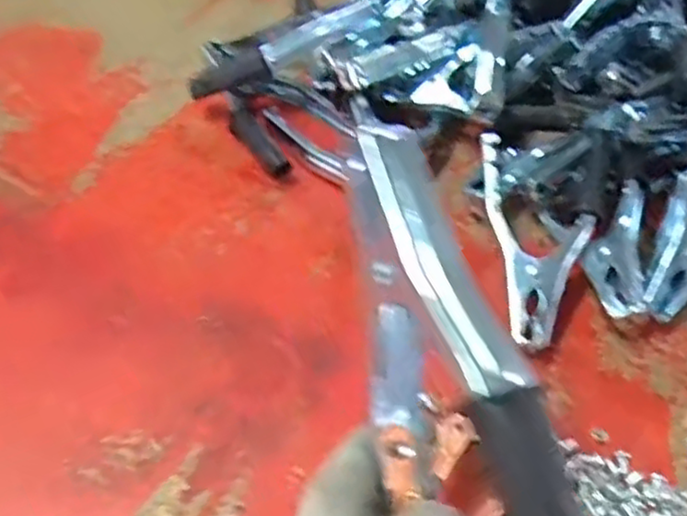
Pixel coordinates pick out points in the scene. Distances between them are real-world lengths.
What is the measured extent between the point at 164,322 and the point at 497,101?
25.0 centimetres

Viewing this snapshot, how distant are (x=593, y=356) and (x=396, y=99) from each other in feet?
0.733

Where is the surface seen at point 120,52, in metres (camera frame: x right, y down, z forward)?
(-0.182, -0.168, 0.573)

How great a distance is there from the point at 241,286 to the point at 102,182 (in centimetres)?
13.5

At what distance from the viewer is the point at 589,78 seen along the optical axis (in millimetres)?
497

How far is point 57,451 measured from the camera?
362 mm

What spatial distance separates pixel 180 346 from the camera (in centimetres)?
40.1

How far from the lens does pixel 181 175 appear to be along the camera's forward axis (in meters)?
0.487

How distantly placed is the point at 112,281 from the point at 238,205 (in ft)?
0.315

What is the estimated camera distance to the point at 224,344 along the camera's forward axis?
401 mm

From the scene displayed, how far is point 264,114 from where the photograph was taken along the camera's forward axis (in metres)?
0.507

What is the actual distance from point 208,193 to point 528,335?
22.9 centimetres

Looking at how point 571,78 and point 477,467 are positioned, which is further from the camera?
point 571,78

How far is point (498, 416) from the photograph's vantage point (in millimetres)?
169

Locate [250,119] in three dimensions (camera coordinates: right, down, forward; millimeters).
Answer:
(-67, -99, 502)

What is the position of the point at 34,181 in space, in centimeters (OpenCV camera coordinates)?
(-20.9, -5.2, 47.7)

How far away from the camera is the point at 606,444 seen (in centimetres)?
37.5

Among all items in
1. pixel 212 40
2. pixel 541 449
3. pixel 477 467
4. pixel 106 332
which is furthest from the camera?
pixel 212 40

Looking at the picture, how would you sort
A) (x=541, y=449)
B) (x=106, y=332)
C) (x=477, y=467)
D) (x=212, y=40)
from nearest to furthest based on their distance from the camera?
(x=541, y=449) → (x=477, y=467) → (x=106, y=332) → (x=212, y=40)

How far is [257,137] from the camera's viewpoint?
0.494 meters

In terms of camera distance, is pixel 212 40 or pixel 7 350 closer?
pixel 7 350

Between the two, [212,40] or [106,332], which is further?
[212,40]

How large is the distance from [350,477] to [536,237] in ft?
0.987
